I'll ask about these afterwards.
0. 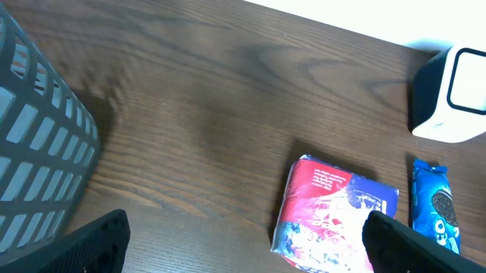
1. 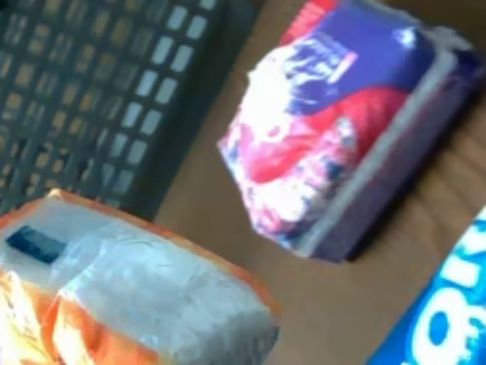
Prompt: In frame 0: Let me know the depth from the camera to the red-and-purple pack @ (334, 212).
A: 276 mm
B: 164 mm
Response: A

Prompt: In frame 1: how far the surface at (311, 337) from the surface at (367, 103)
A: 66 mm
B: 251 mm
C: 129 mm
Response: C

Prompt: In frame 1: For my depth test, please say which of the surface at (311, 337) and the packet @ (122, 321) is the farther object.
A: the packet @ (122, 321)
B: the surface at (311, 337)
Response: B

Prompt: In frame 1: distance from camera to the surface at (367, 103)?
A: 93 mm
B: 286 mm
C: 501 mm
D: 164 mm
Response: B

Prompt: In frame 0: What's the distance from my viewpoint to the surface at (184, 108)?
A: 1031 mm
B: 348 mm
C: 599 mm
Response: B

